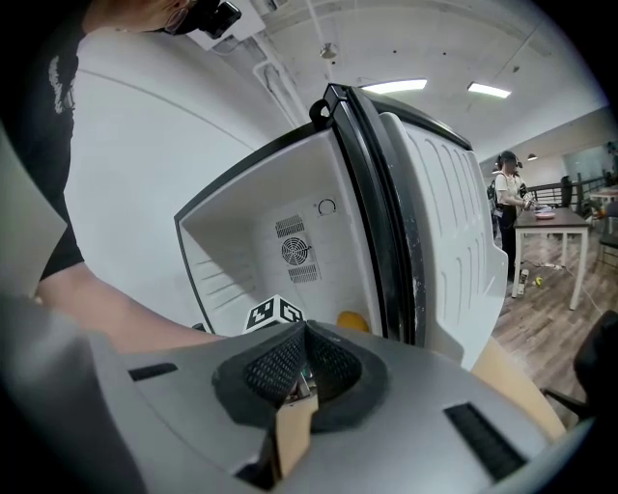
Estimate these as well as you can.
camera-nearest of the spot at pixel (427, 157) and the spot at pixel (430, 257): spot at pixel (430, 257)
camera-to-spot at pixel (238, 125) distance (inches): 40
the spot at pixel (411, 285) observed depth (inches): 4
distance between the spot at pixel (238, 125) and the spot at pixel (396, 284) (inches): 63
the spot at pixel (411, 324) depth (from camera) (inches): 4
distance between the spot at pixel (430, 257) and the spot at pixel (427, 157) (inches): 5
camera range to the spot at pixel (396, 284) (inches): 4
